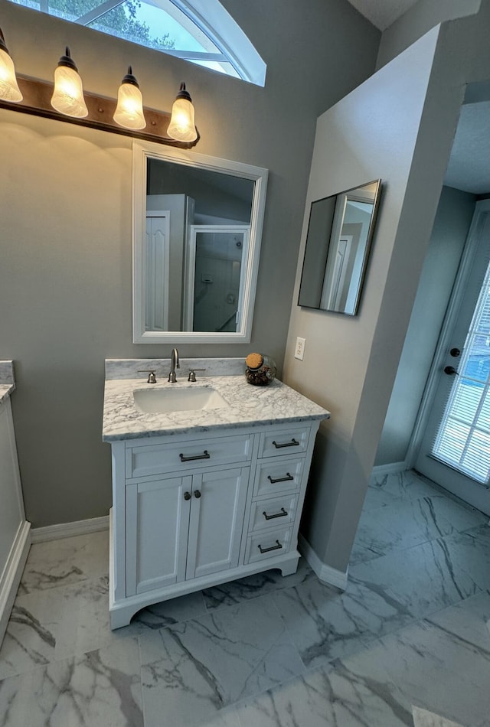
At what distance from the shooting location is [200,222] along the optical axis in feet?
4.94

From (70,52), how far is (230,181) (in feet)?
2.43

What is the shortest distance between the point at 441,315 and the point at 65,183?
2.57 metres

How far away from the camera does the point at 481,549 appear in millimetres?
1884

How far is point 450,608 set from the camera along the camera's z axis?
4.87 ft

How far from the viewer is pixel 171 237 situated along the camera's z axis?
57.8 inches

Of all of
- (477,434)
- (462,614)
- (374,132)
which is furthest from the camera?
(477,434)

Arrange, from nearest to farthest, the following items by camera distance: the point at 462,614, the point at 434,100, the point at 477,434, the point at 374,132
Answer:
the point at 434,100 < the point at 374,132 < the point at 462,614 < the point at 477,434

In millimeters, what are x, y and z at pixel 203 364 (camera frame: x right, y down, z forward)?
(-231, 6, 1664)

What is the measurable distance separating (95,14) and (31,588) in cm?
253

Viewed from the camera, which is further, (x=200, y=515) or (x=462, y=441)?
(x=462, y=441)

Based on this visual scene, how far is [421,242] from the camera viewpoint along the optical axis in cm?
117

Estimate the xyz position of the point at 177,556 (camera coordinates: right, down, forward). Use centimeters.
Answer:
(-29, 81, 126)

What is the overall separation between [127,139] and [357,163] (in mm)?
1001

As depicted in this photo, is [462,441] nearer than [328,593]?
No

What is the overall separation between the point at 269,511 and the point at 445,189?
2.41 metres

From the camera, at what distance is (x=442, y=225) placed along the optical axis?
2143mm

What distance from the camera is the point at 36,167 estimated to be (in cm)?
121

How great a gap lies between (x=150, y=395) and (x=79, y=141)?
112cm

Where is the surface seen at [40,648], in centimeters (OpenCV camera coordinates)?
(-79, 110, 116)

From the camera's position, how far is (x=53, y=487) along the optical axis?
1.59 m

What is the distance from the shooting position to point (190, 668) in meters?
1.15
